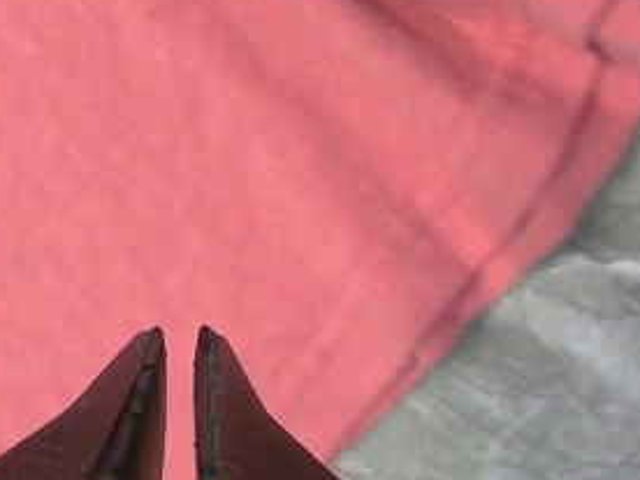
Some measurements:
Which is closer: pixel column 348, row 19, pixel column 158, row 316? Answer in a sentence. -> Comparing how far pixel column 348, row 19 and pixel column 158, row 316 are from the camera, the nearer is pixel column 348, row 19.
the depth at pixel column 63, row 26? Answer in a sentence. -> Pixel column 63, row 26 has a depth from the camera of 22.7cm.
What's the camera-distance offset of pixel column 12, row 205 beyond pixel column 337, row 3? Answer in a sentence. -> Along the viewing axis, pixel column 12, row 205 lies beyond pixel column 337, row 3 by 4.5cm.
I need to know if pixel column 481, row 246 is closer than 40cm to the camera. Return a boolean. -> True
